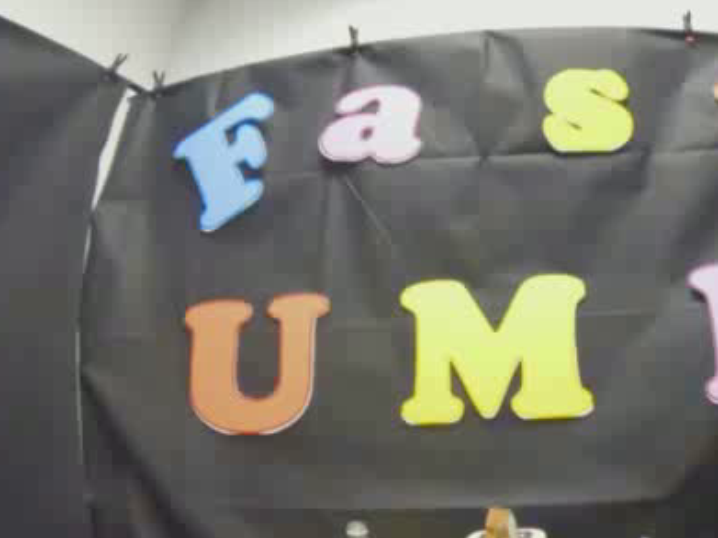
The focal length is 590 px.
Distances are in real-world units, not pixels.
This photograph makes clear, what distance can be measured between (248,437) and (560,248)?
2.397ft

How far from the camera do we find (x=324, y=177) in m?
1.288

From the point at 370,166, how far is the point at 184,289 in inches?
19.51

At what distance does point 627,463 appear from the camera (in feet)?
2.880

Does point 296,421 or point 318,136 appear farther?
point 318,136

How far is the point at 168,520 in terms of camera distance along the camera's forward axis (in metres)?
1.100

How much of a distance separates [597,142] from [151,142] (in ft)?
3.652

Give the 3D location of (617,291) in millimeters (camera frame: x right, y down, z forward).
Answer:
(469, 36, 1012)

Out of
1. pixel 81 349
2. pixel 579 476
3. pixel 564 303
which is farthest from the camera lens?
pixel 81 349

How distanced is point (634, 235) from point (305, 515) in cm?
86.9

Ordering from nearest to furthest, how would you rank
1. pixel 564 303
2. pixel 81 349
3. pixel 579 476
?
pixel 579 476 < pixel 564 303 < pixel 81 349

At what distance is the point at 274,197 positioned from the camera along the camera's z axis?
1308 millimetres

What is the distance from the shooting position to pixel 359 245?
1.198 metres

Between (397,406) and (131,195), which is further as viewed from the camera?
(131,195)

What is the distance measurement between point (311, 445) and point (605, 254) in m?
0.689

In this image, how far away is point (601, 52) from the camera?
122.6cm

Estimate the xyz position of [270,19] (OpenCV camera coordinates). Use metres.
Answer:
(-0.344, -0.904, 1.687)

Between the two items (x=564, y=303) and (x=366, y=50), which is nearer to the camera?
(x=564, y=303)

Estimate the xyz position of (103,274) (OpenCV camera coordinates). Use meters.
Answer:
(-0.625, -0.024, 1.335)

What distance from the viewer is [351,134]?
1314 mm

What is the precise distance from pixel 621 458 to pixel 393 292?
549 millimetres

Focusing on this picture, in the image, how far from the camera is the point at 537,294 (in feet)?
3.464

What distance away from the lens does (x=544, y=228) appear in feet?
3.607
